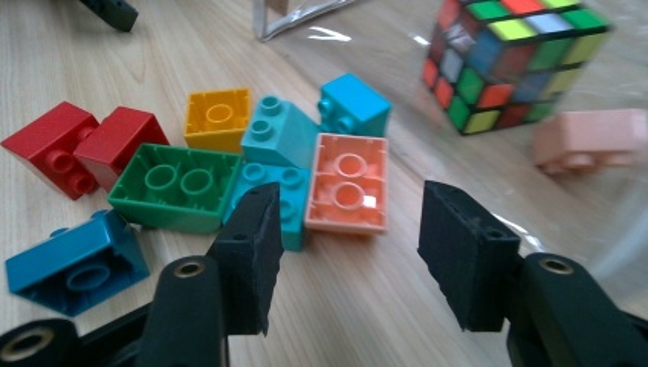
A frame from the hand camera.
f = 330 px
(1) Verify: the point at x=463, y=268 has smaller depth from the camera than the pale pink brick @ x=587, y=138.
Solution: Yes.
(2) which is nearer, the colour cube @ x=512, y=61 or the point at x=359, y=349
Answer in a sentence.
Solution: In this photo, of the colour cube @ x=512, y=61 and the point at x=359, y=349, the one closer to the camera is the point at x=359, y=349.
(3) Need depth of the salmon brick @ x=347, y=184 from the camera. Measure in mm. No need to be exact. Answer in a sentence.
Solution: Seen from the camera, the salmon brick @ x=347, y=184 lies at a depth of 132 mm.
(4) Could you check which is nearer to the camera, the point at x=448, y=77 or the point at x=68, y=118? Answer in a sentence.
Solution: Depth-wise, of the point at x=448, y=77 and the point at x=68, y=118, the nearer is the point at x=68, y=118.
